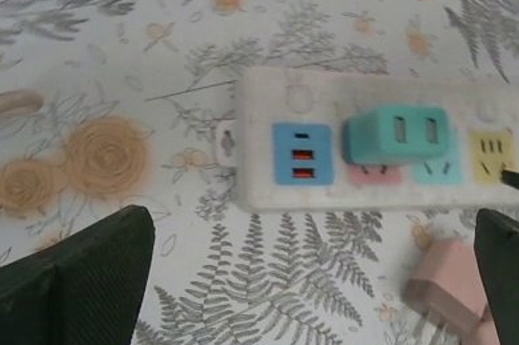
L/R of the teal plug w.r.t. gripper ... right
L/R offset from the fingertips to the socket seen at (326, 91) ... 8 millimeters to the right
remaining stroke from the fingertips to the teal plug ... 87 millimeters
